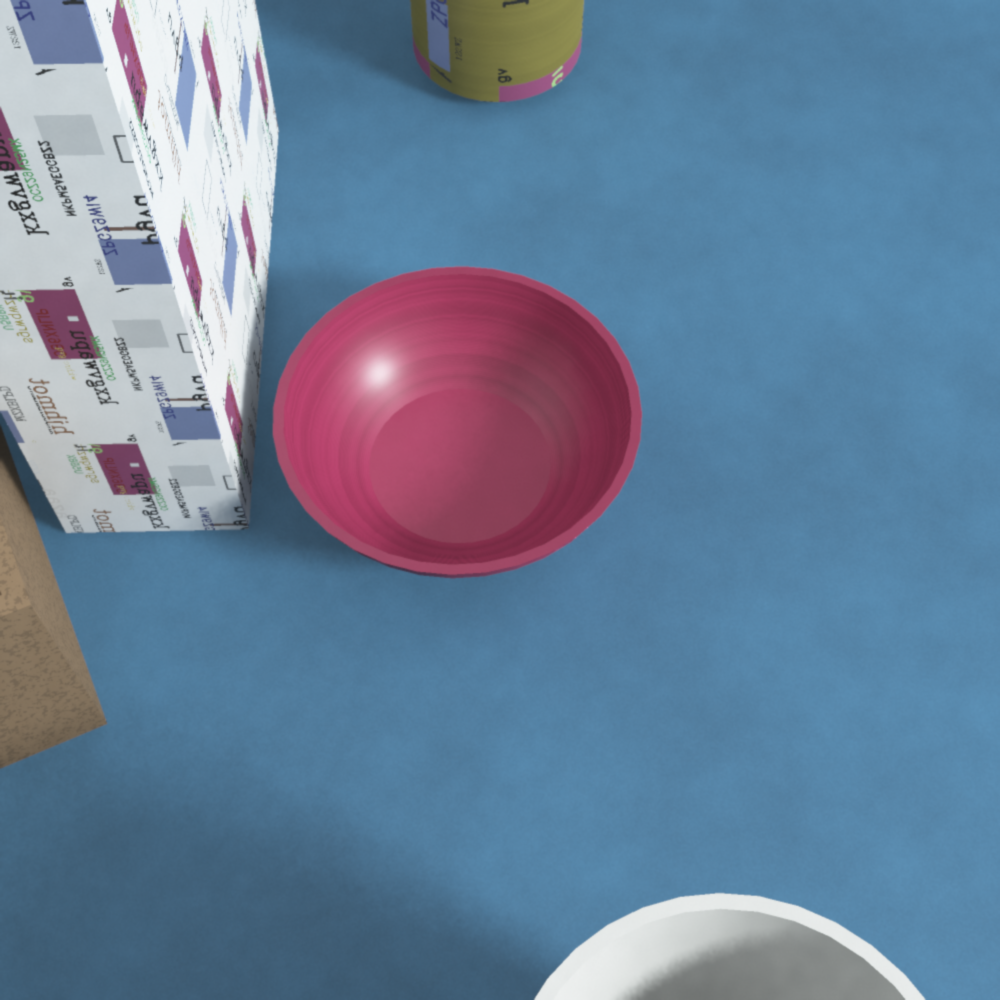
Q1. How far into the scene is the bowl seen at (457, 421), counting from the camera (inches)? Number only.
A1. 17.4

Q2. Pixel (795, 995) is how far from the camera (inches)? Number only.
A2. 11.9

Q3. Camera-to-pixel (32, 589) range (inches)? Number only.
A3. 13.7

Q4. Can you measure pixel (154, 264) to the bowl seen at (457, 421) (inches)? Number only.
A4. 5.5

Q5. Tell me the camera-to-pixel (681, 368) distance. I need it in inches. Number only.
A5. 18.0

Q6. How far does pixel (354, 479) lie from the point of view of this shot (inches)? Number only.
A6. 16.8

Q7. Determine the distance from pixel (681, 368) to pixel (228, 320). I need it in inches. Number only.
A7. 5.7

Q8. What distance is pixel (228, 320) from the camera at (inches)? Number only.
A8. 15.7

